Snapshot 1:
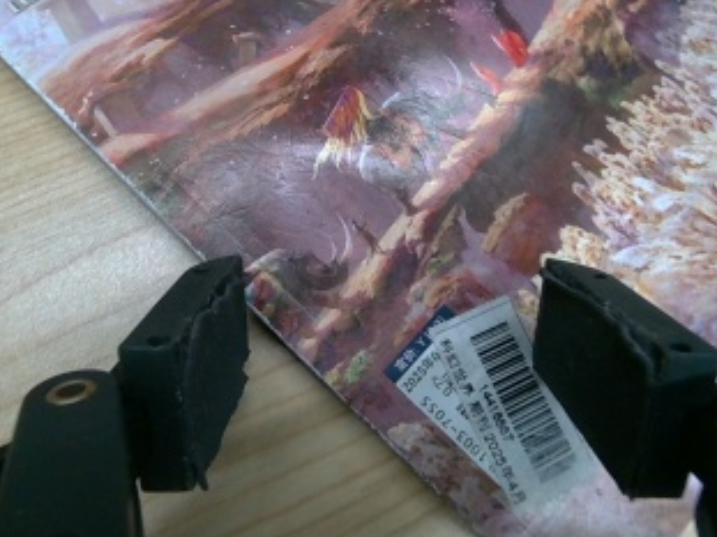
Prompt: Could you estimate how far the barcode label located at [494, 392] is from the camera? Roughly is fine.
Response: It's roughly 11 centimetres from the lens.

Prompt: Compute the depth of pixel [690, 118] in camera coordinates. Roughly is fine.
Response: Estimated at 13 centimetres.

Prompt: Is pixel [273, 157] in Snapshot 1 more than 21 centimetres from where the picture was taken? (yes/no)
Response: no

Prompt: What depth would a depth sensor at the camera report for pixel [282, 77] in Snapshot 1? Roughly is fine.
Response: The camera is 12 centimetres from pixel [282, 77] in Snapshot 1.

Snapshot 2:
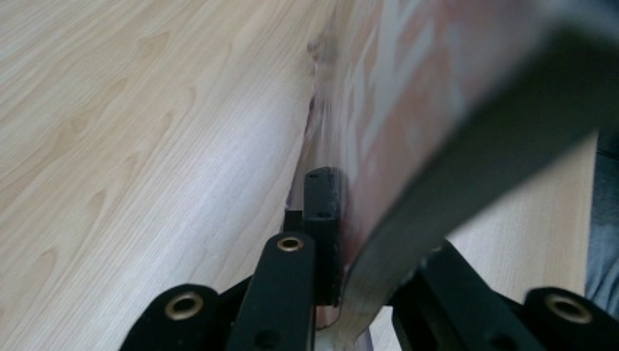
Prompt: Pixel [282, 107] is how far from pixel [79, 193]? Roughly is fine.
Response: ~18 centimetres

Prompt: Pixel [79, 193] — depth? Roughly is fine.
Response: 24 centimetres.

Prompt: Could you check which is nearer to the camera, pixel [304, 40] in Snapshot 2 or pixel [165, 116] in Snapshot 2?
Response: Pixel [165, 116] in Snapshot 2 is closest.

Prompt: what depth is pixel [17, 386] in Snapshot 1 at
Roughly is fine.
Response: Looks like 10 centimetres.

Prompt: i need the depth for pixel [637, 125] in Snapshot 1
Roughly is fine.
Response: Depth: 13 centimetres.

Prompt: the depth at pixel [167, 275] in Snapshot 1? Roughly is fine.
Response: Its depth is about 11 centimetres.

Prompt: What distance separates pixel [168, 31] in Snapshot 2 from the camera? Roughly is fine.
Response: I'd estimate 32 centimetres.

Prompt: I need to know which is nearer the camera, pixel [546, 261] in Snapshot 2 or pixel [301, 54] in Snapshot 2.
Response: Looks like pixel [546, 261] in Snapshot 2.

